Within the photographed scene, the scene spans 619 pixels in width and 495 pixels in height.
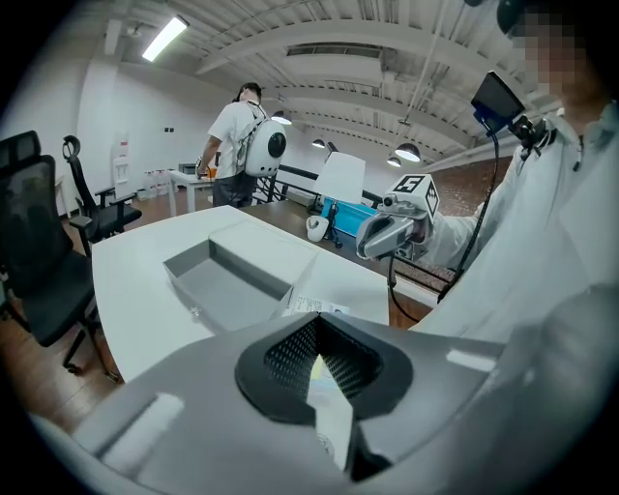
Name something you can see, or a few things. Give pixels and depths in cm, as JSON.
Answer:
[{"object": "pack", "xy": [317, 305], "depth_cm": 22.3}, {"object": "box", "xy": [226, 276], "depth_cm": 29.8}]

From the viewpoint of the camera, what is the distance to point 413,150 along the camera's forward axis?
2079mm

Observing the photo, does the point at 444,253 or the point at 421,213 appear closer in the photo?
the point at 421,213

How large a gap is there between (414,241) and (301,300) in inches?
8.99

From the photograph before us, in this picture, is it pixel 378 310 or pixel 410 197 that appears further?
pixel 378 310

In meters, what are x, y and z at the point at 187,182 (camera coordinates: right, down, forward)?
(-1.014, -0.520, 0.922)

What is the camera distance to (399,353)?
0.185ft

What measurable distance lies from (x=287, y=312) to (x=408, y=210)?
298mm

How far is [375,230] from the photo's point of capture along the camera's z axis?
10.11 inches

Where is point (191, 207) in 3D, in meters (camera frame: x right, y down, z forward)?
(-1.035, -0.331, 1.025)

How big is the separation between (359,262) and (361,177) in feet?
1.11

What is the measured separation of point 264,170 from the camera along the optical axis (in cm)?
93.1

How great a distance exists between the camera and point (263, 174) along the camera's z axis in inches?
37.71

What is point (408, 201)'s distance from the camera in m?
0.23

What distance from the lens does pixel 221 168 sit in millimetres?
898

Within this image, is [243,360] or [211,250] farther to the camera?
[211,250]

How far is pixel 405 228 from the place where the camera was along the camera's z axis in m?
0.21

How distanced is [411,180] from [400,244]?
13.5 cm
